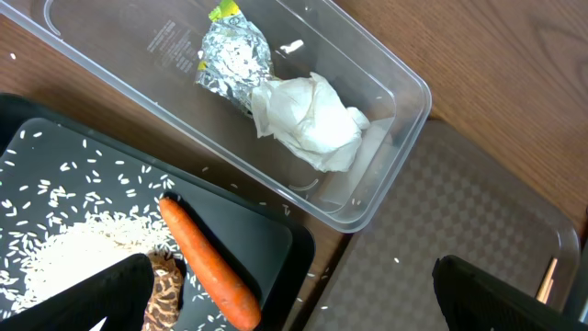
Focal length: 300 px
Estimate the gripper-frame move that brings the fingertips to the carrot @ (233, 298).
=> 52 mm left, 140 mm down and 106 mm forward
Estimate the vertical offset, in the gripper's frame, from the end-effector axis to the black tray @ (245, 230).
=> 108 mm down
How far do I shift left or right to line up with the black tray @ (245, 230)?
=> 47 mm left
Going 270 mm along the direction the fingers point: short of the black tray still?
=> no
